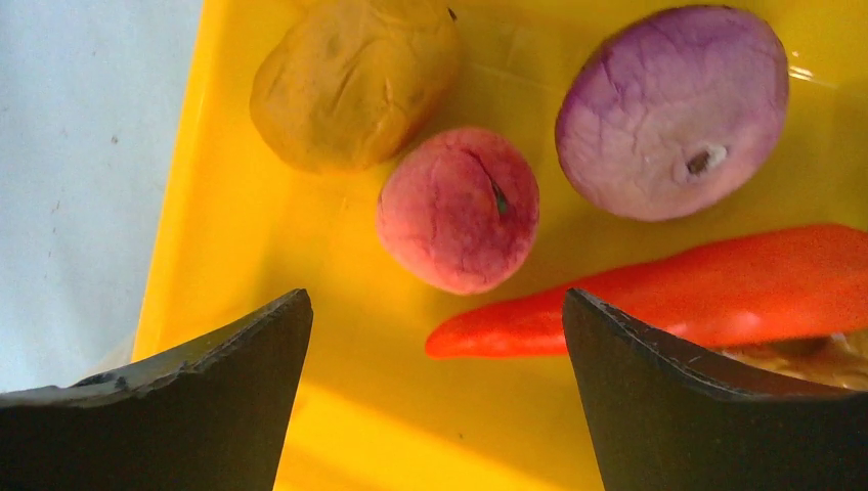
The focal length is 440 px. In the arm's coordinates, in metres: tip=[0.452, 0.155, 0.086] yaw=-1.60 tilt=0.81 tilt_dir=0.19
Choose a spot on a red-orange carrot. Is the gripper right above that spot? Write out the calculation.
Red-orange carrot: pixel (767, 286)
Going straight down, the gripper lands at: (442, 291)
Offset right in the image ≈ 0.114 m
Offset up in the image ≈ 0.002 m
Image right, in the arm's axes = (cos(yaw), sin(yaw)) = (cos(-1.60), sin(-1.60)) = (-0.029, -1.000)
Image up, in the arm's axes = (-sin(yaw), cos(yaw)) = (1.000, -0.029)
Move = offset right × image right + offset up × image up = 0.114 × (-0.029, -1.000) + 0.002 × (1.000, -0.029) = (-0.001, -0.114) m
New position = tip + move = (0.452, 0.155) + (-0.001, -0.114) = (0.451, 0.041) m
Distance to move = √((-0.001)² + (-0.114)²) = 0.114 m
Lined up (within 0.02 m)? 0.114 ≥ 0.02, so no
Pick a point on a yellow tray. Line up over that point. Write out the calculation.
Yellow tray: pixel (410, 421)
Going straight down, the gripper lands at: (442, 291)
Offset right in the image ≈ -0.029 m
Offset up in the image ≈ -0.083 m
Image right, in the arm's axes = (cos(yaw), sin(yaw)) = (cos(-1.60), sin(-1.60)) = (-0.029, -1.000)
Image up, in the arm's axes = (-sin(yaw), cos(yaw)) = (1.000, -0.029)
Move = offset right × image right + offset up × image up = -0.029 × (-0.029, -1.000) + (-0.083) × (1.000, -0.029) = (-0.082, 0.031) m
New position = tip + move = (0.452, 0.155) + (-0.082, 0.031) = (0.370, 0.186) m
Distance to move = √((-0.082)² + 0.031²) = 0.088 m
Lined up to begin with (within 0.02 m)? 0.088 ≥ 0.02, so no
